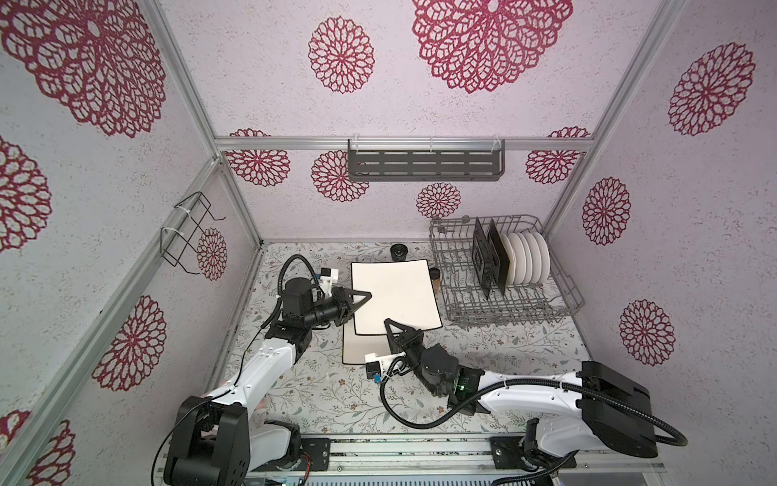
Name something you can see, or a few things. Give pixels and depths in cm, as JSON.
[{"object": "salt grinder black lid", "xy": [396, 248], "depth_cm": 104.4}, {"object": "grey wire dish rack", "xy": [504, 270], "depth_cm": 95.0}, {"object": "aluminium front rail", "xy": [318, 455], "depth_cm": 74.8}]
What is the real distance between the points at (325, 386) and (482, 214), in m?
0.855
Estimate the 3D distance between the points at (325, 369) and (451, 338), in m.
0.402
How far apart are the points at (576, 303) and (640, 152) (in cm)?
46.4
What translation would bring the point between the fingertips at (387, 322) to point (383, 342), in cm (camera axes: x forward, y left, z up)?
-3.0, 0.9, -4.3
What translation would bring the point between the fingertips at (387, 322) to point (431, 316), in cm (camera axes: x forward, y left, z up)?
-1.1, -10.8, 1.5
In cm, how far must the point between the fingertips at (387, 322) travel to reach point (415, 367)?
14.3
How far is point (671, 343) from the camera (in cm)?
72.3
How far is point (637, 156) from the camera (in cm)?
81.9
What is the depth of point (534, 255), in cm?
98.9
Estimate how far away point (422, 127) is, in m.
0.930
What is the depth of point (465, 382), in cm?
60.6
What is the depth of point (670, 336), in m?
0.725
